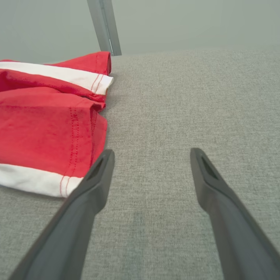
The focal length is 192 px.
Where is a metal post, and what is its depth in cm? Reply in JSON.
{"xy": [104, 25], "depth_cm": 63.8}
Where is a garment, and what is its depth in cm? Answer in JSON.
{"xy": [12, 124], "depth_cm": 18.4}
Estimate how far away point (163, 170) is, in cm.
16.1
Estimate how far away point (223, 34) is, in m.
0.634
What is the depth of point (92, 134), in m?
0.168
